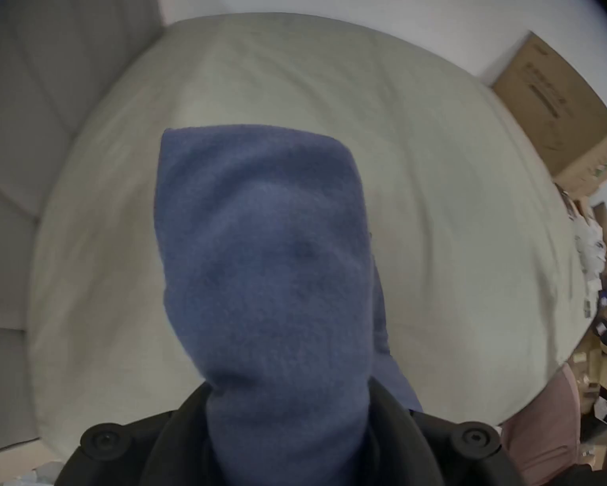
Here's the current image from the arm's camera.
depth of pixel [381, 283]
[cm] 22.2 centimeters.
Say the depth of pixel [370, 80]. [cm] 40.1 centimeters.
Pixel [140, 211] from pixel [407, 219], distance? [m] 0.305 meters.
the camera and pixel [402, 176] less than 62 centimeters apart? Yes.
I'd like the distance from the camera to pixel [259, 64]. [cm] 34.1 centimeters.
